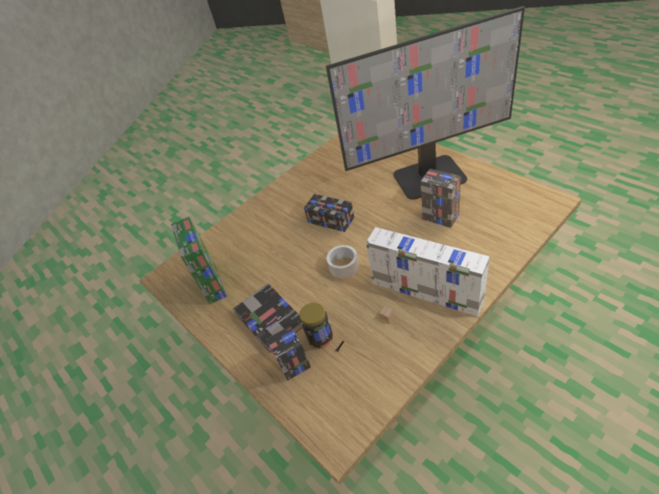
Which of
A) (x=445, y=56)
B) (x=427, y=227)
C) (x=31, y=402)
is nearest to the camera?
(x=445, y=56)

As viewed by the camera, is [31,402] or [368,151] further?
[31,402]

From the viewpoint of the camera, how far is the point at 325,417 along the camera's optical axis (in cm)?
113.6

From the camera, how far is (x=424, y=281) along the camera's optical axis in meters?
1.249

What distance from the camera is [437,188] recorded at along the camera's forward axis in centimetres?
139.1

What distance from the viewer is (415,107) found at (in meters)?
1.436

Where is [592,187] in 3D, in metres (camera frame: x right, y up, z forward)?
(1.308, 0.297, 2.343)

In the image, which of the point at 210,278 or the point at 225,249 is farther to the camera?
the point at 225,249

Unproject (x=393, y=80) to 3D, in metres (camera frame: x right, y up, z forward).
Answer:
(0.183, 0.478, 1.352)

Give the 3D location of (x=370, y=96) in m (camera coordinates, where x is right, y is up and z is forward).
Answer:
(0.118, 0.436, 1.368)

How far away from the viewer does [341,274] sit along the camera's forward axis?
55.24 inches

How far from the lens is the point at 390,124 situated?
4.771ft

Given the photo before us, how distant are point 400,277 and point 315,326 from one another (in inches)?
10.85

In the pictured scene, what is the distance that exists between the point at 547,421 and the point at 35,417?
2.041 metres

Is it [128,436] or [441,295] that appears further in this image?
[128,436]

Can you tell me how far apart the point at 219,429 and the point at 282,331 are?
0.863 m

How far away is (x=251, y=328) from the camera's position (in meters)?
1.320

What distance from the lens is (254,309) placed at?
1364 millimetres

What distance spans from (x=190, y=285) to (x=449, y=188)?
0.853 metres

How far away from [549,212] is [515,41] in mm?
516

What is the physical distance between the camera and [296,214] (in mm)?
1644

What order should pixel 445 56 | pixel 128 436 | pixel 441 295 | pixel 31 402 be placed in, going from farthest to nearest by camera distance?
1. pixel 31 402
2. pixel 128 436
3. pixel 445 56
4. pixel 441 295

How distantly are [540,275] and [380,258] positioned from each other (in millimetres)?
1101
